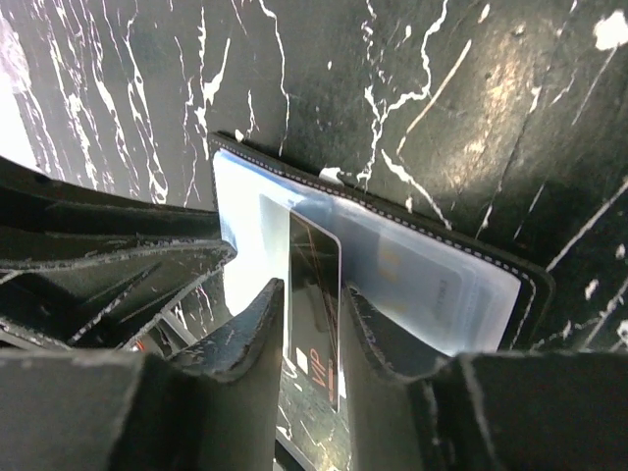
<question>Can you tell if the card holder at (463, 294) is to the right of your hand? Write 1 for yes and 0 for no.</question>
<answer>1</answer>
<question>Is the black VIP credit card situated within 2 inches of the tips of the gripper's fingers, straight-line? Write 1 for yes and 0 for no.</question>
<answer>1</answer>
